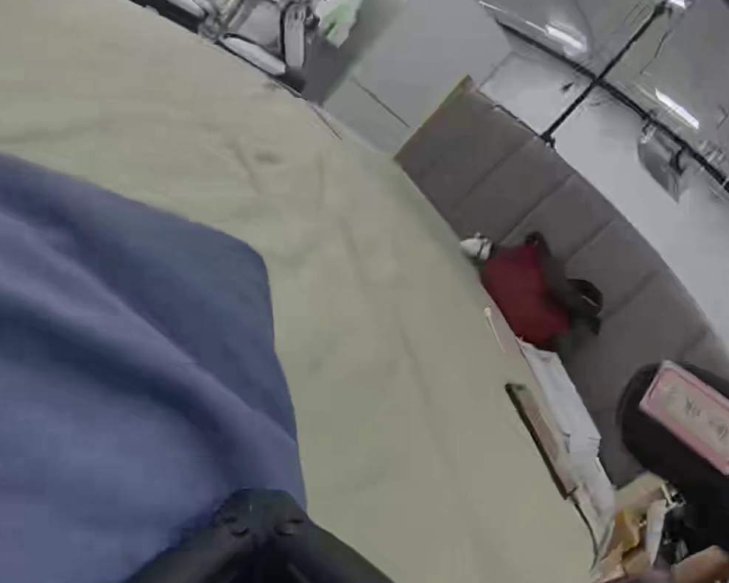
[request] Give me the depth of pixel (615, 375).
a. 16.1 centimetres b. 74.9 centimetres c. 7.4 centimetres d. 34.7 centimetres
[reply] b. 74.9 centimetres
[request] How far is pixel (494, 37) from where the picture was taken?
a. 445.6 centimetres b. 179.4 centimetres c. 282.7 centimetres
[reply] c. 282.7 centimetres
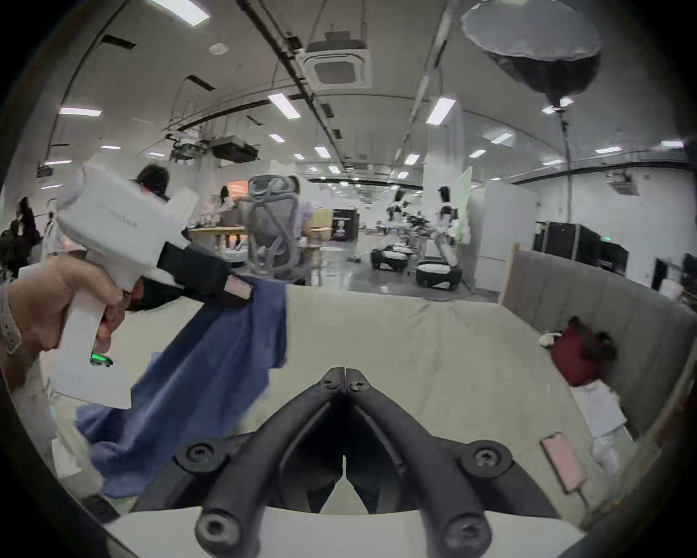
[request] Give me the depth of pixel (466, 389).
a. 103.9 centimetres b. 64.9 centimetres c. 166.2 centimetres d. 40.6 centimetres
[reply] d. 40.6 centimetres
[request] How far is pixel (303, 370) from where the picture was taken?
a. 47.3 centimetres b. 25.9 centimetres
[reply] a. 47.3 centimetres
